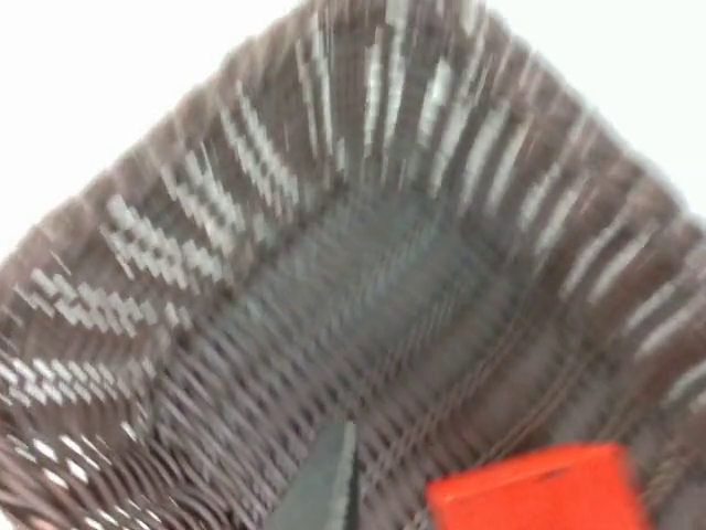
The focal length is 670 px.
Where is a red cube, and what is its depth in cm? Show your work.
Pixel: (535, 495)
Endpoints: (426, 486), (634, 486)
Size in pixels = 634 - 426 = 208 px
Real size ~ 5.9 cm
Distance from the camera = focal length * real size / size in pixels = 670 * 5.9 / 208 = 19.0 cm
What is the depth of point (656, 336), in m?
0.211
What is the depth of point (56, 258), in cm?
19.1
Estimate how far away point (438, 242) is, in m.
0.241
